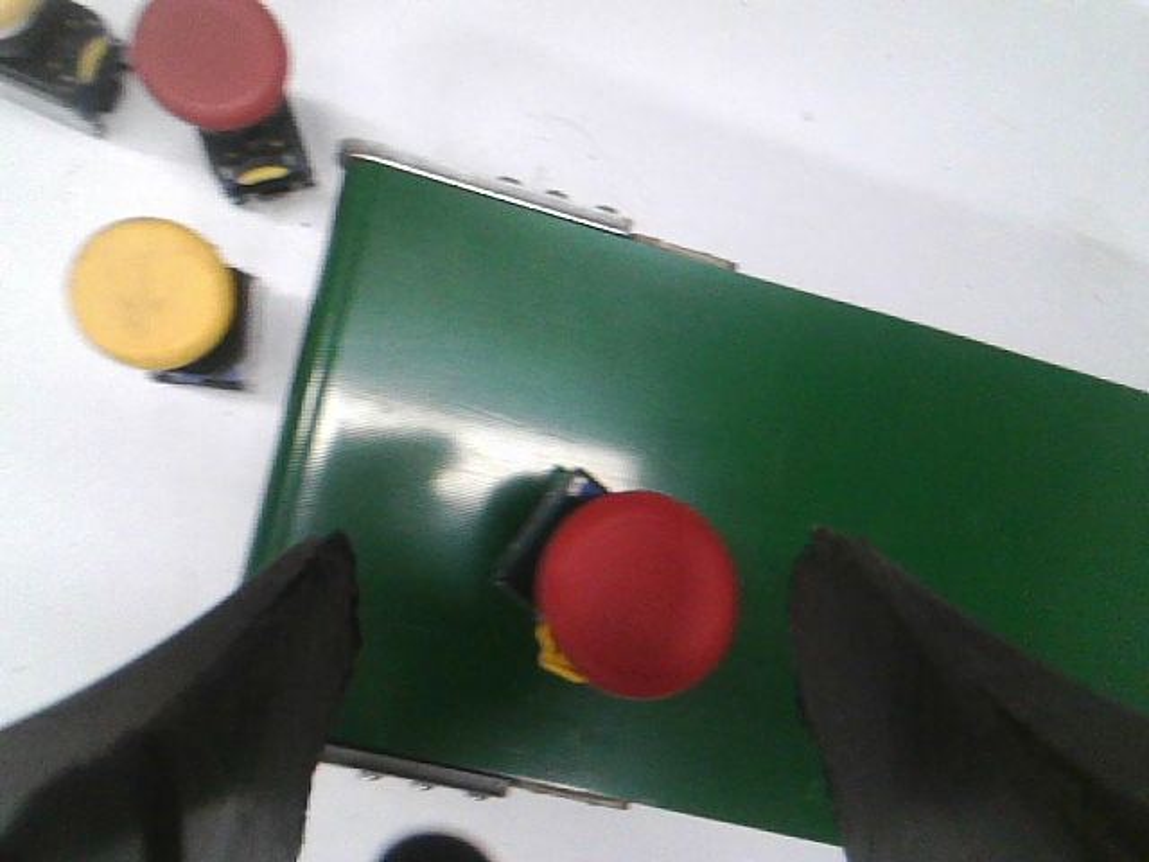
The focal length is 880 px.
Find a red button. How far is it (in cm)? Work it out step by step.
Pixel: (638, 593)
Endpoints: (635, 491), (635, 697)
Apparent size = 697 − 491 = 206 px
Actual size ≈ 3.8 cm
Distance from the camera = focal length × actual size / apparent size = 880 × 3.8 / 206 = 16.2 cm
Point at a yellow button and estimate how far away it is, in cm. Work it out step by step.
Pixel: (151, 295)
Endpoints: (85, 244), (216, 342)
Apparent size = √((216 − 85)² + (342 − 244)²) = 164 px
Actual size ≈ 3.9 cm
Distance from the camera = focal length × actual size / apparent size = 880 × 3.9 / 164 = 20.9 cm
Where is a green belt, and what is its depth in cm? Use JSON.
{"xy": [846, 431], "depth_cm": 25.4}
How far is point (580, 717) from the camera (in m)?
0.234
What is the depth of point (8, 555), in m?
0.274
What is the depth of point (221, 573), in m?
0.285
